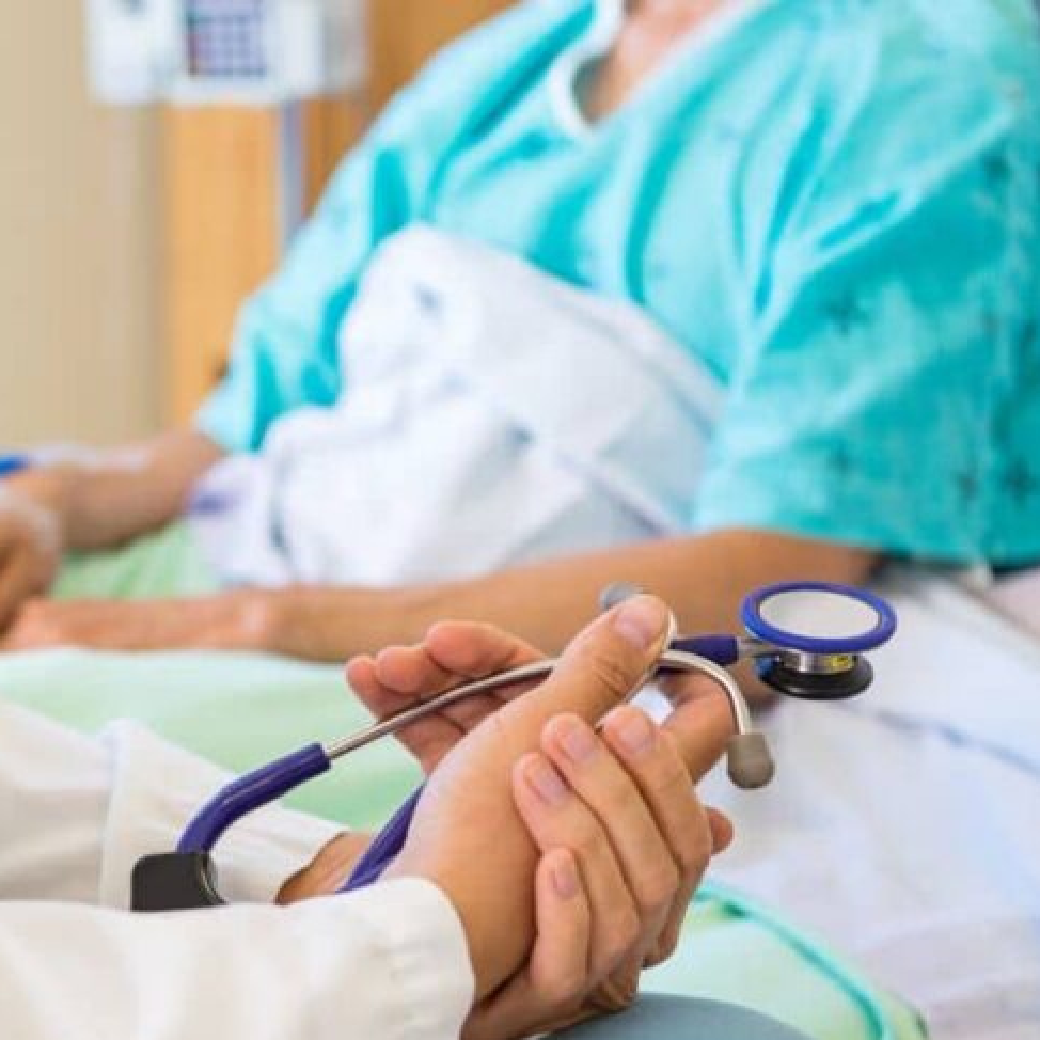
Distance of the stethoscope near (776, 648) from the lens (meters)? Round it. 0.9 m
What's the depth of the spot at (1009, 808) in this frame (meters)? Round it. 1.2 m
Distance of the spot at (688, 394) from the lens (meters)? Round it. 1.3 m
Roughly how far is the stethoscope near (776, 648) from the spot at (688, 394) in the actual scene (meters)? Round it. 0.4 m
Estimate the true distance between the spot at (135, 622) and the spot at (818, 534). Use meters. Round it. 0.3 m
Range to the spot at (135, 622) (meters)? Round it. 1.3 m
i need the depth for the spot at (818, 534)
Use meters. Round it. 1.2 m
